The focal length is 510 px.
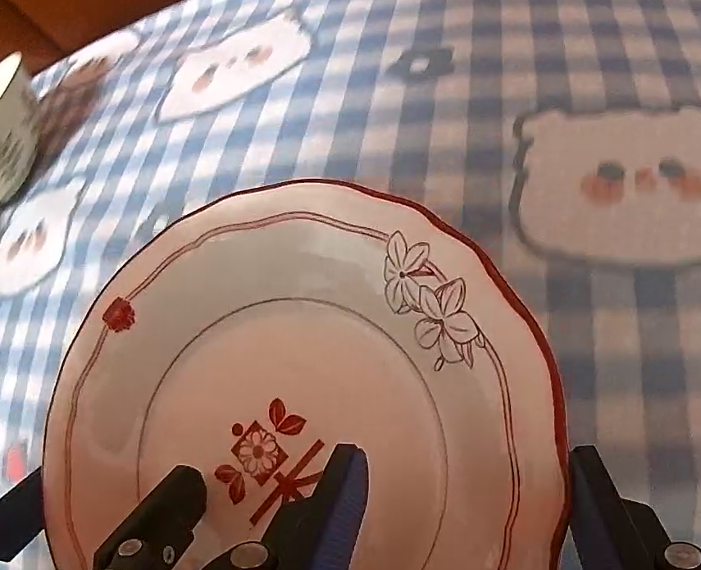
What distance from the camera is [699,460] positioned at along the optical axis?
115mm

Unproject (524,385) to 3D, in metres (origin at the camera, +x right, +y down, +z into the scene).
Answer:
(0.041, 0.024, 0.113)

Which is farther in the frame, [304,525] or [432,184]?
[432,184]

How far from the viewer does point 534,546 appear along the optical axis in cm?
9.5

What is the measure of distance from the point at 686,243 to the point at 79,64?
472 mm

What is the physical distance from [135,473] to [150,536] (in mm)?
48

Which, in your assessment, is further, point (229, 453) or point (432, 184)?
point (432, 184)

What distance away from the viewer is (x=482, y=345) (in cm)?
12.4

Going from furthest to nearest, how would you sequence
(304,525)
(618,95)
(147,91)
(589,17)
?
1. (147,91)
2. (589,17)
3. (618,95)
4. (304,525)

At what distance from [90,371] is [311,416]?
0.087 meters

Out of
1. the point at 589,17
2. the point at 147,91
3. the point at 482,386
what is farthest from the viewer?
the point at 147,91

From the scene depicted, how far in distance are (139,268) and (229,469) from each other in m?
0.077

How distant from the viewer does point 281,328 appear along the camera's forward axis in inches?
6.49

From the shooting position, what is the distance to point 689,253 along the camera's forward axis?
14.3 centimetres

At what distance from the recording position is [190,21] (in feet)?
1.083

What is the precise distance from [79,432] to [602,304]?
187 mm

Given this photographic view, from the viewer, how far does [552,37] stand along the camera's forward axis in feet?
0.682

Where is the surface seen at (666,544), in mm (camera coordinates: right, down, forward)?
(54, 46, 67)

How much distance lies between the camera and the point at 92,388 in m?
0.166

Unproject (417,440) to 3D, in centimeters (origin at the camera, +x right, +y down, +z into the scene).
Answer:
(1.8, 4.4, 13.6)

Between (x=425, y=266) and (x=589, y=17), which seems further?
(x=589, y=17)

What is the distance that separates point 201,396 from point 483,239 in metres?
0.112

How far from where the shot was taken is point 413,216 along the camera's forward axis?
0.142 m
